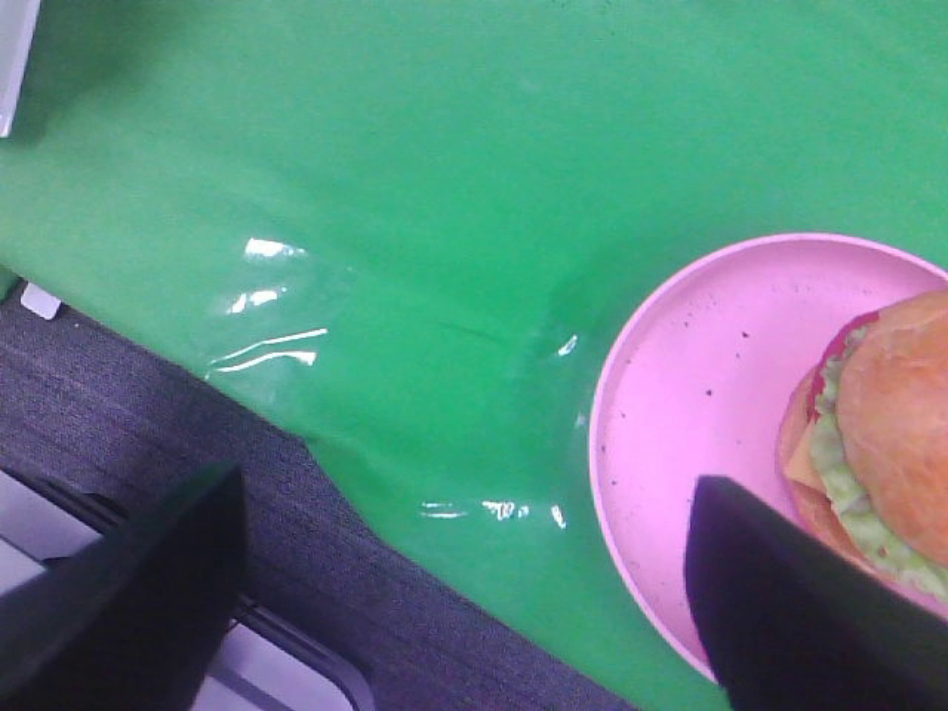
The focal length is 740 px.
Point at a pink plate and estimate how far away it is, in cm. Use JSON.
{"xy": [696, 385], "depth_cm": 35.2}
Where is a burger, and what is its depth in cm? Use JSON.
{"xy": [889, 445], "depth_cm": 26.5}
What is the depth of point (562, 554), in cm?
33.3
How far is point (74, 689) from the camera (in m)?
0.067
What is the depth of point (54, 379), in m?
1.031
